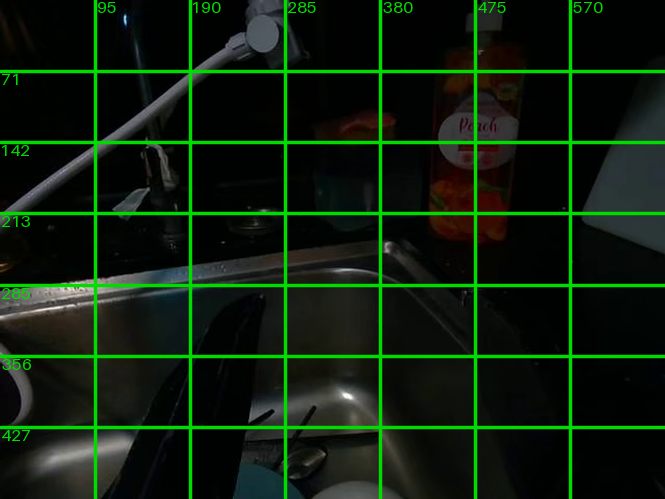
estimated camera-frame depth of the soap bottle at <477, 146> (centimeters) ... 43.0
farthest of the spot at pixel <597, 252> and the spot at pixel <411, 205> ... spot at pixel <411, 205>
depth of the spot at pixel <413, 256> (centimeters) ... 48.4
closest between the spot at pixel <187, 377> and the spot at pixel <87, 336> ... spot at pixel <187, 377>
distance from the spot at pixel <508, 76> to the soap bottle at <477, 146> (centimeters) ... 7.0
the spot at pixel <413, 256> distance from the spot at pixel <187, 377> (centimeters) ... 42.8
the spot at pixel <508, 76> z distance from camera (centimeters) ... 40.3
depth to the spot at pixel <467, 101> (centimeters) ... 41.9
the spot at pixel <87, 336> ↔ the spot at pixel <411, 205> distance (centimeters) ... 41.8
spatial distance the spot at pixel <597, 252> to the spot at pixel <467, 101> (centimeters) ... 21.2
